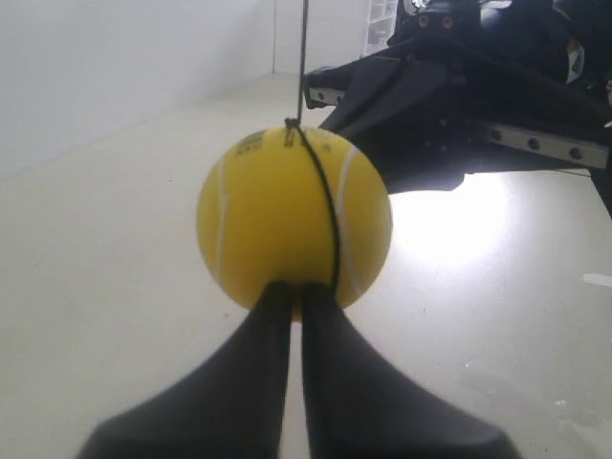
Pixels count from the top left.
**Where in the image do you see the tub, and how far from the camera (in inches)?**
I can't see the tub here.

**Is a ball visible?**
Yes.

